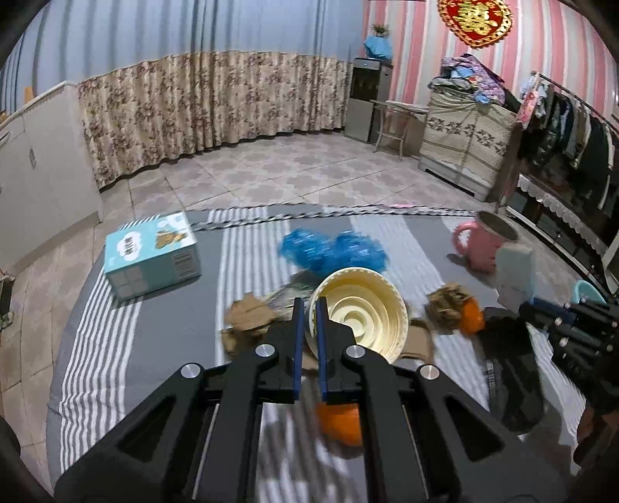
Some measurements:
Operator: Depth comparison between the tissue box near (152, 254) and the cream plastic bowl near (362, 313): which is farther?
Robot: the tissue box
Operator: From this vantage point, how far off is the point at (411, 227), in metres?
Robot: approx. 0.348 metres
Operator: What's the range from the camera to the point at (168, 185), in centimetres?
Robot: approx. 143.9 centimetres
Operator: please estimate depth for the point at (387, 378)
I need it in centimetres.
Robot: approx. 6.0 centimetres
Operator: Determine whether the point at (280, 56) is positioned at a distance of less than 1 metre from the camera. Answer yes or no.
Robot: no
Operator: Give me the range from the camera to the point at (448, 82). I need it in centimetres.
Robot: approx. 140.5 centimetres
